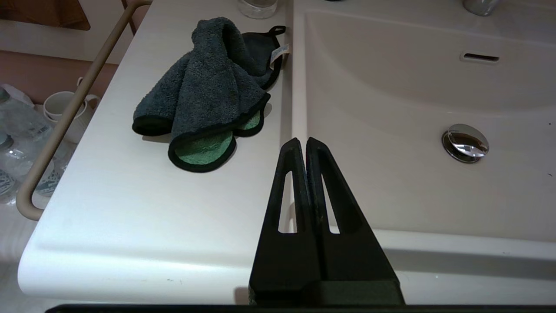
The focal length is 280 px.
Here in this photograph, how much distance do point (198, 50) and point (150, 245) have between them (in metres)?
0.194

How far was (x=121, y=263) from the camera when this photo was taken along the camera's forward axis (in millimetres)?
238

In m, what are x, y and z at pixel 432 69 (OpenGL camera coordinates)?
(0.247, 0.145, -0.449)

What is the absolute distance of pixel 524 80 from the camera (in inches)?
17.60

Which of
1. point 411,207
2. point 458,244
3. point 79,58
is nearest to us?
point 458,244

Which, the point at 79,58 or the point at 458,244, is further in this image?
the point at 79,58

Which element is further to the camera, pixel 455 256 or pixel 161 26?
pixel 161 26

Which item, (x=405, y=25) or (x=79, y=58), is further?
(x=79, y=58)

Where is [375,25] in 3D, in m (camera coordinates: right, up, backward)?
(0.148, 0.208, -0.431)

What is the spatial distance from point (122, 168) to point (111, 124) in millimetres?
61

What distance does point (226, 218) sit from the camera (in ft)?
0.905

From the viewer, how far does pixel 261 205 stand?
0.947 ft

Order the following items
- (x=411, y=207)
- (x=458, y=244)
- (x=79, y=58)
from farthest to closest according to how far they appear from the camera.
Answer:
(x=79, y=58) > (x=411, y=207) > (x=458, y=244)

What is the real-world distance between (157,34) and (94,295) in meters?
0.347

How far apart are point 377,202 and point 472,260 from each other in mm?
113

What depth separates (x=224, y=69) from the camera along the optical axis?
0.293 meters

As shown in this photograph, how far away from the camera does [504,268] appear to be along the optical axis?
0.249 metres

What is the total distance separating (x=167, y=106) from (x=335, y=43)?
291mm

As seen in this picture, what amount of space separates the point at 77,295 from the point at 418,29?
1.761 feet

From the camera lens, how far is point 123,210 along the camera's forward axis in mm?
266

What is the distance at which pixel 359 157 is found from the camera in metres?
0.371

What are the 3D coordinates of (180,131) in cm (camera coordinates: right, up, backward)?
(-10.0, 2.9, -28.2)

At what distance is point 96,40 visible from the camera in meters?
0.626
